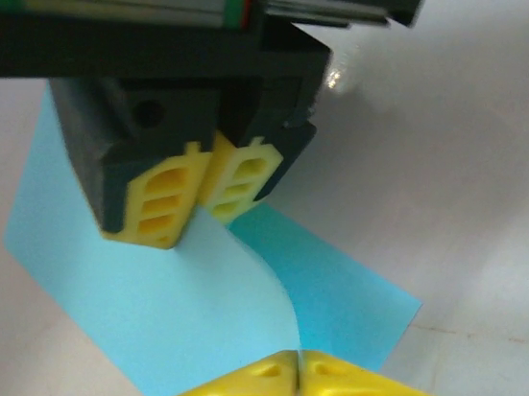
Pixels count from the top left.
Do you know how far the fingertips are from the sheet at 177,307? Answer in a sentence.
The Euclidean distance from the gripper fingertips to the sheet at 177,307 is 8.5 cm.
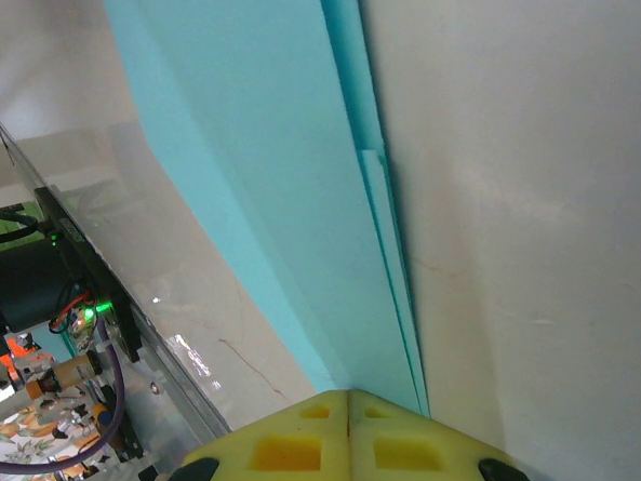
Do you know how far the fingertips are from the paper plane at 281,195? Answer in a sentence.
The Euclidean distance from the gripper fingertips to the paper plane at 281,195 is 4.9 cm.
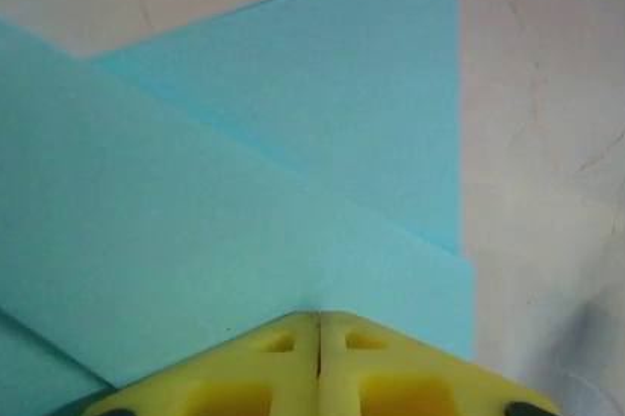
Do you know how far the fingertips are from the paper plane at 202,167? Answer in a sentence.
The Euclidean distance from the gripper fingertips to the paper plane at 202,167 is 4.0 cm.
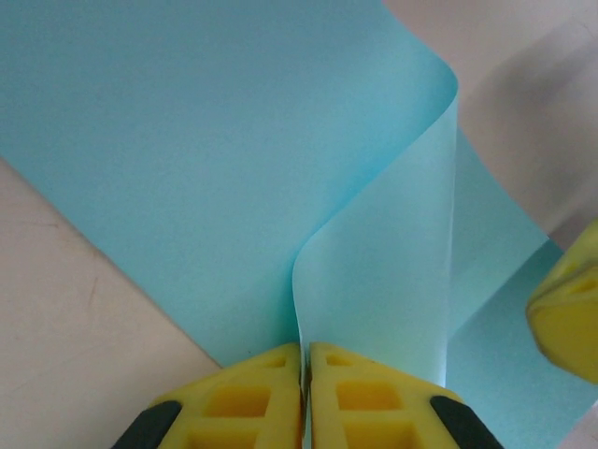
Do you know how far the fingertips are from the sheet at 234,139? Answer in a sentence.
The Euclidean distance from the gripper fingertips to the sheet at 234,139 is 5.8 cm.
